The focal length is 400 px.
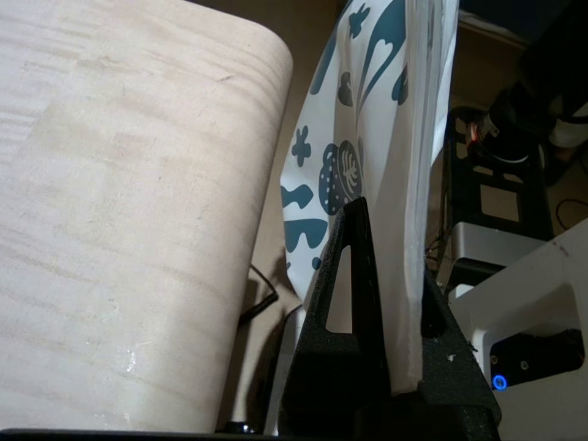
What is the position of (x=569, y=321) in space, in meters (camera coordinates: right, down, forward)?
(0.226, 0.083, 0.304)

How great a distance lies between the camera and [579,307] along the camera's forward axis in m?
0.256

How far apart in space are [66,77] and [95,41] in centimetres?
3.7

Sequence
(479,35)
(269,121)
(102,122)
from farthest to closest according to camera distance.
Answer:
(479,35), (269,121), (102,122)

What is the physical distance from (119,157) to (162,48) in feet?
0.318

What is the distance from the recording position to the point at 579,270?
0.263m

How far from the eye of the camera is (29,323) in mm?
190

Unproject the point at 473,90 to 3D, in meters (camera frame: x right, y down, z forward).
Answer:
(0.658, -0.477, 1.410)

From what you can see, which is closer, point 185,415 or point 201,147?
point 185,415

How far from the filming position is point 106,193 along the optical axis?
228 mm

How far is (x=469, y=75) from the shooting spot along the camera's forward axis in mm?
1349

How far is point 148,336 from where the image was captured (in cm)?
19.7

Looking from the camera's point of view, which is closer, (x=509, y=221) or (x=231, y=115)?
(x=231, y=115)

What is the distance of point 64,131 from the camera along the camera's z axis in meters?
0.242

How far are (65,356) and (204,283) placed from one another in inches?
2.67

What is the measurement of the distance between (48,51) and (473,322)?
1.379 feet

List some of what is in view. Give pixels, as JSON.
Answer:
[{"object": "bag", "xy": [370, 123]}]

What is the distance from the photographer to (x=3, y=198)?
217 mm
